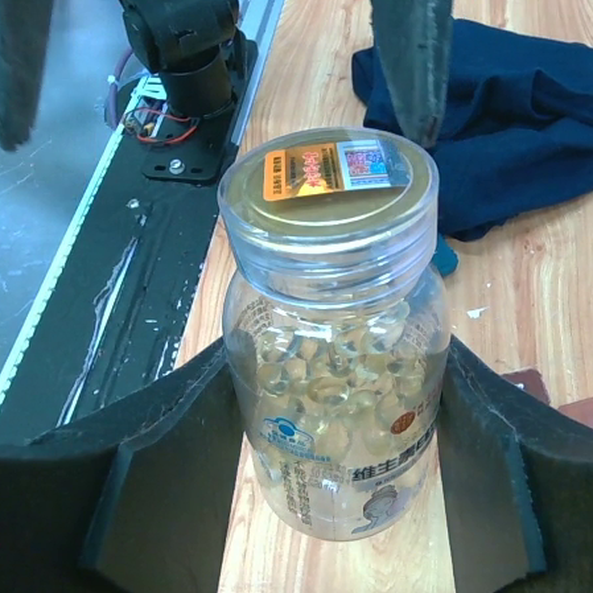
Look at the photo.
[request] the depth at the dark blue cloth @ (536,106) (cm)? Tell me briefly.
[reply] The estimated depth of the dark blue cloth @ (536,106) from the camera is 42.4cm.
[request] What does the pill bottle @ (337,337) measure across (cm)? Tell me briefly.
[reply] Side to side, the width of the pill bottle @ (337,337) is about 4.7cm.
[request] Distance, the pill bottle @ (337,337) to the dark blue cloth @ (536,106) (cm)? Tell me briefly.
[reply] distance from the pill bottle @ (337,337) to the dark blue cloth @ (536,106) is roughly 39.3cm
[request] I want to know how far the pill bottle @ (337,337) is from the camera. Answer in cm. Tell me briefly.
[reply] The camera is separated from the pill bottle @ (337,337) by 9.3cm.
